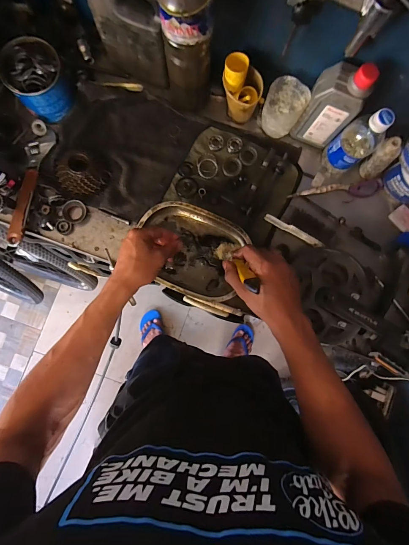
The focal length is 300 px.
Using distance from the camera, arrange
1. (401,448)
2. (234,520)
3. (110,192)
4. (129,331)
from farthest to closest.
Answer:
(129,331) > (401,448) > (110,192) > (234,520)

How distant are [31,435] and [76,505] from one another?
174mm

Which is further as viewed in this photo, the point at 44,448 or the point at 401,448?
the point at 401,448

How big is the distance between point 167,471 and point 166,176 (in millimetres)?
499

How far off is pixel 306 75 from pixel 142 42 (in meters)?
0.29

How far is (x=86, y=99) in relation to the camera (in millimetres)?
582

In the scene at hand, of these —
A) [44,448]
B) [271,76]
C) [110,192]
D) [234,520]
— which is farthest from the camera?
[110,192]

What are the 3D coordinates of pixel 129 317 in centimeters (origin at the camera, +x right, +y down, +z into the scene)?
(-35.1, 21.3, 140.5)

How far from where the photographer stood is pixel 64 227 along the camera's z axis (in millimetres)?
573

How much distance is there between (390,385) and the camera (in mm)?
1130

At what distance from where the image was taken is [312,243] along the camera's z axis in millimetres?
594

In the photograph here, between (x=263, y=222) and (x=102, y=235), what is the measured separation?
31.7cm

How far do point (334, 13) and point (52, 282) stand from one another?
1416mm

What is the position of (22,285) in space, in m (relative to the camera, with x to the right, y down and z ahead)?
(-0.697, 0.051, 1.150)

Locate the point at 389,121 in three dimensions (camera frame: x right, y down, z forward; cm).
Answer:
(28.3, -23.0, 45.9)

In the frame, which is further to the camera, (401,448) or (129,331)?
(129,331)

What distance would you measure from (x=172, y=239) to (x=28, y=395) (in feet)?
0.98

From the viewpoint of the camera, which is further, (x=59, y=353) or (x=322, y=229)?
(x=322, y=229)

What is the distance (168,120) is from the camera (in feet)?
1.98

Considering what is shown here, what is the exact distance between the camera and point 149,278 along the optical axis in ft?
1.50

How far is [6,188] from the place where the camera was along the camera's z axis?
0.55 metres

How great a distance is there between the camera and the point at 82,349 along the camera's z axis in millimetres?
404

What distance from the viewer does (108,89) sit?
588 millimetres
